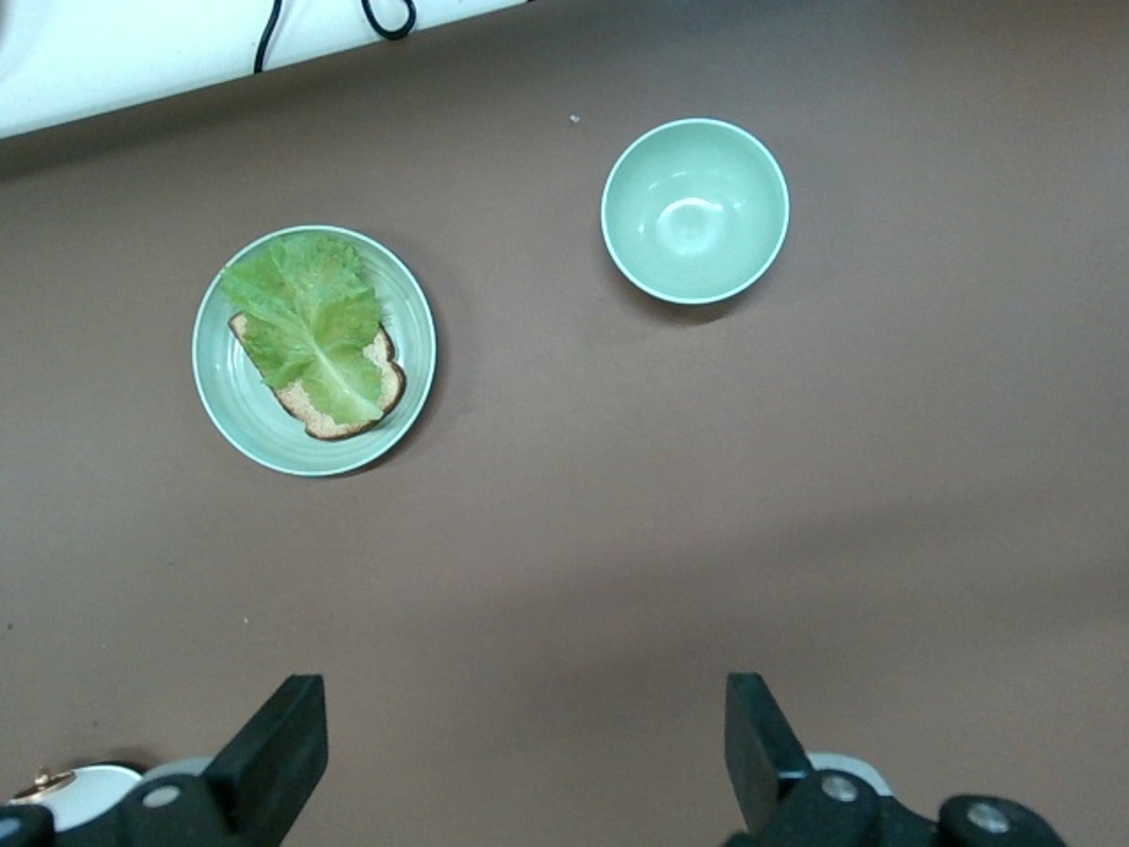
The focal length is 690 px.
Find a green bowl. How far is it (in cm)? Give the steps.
Pixel: (695, 194)
Opposite edges: (602, 210), (789, 210)
Apparent size = 789 - 602 = 187 px
Real size ≈ 13.6 cm
Distance = focal length · real size / apparent size = 690 · 13.6 / 187 = 50.2 cm
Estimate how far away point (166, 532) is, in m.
0.58
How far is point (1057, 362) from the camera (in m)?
0.53
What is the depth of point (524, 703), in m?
0.55
